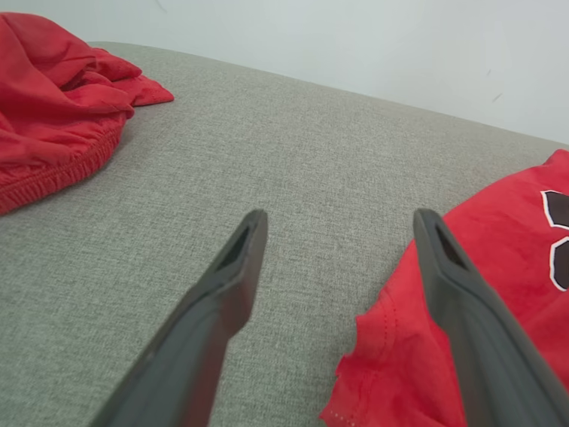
depth at pixel column 217, row 148 ... 26.6 centimeters.
depth reading for pixel column 550, row 313 ... 17.9 centimeters.
straight-line distance pixel column 217, row 148 to pixel column 126, row 208 ... 7.7 centimeters.
pixel column 262, row 169 z distance from camera ... 25.4 centimeters.
shallower of pixel column 388, row 426 and pixel column 126, row 208 ... Pixel column 388, row 426.
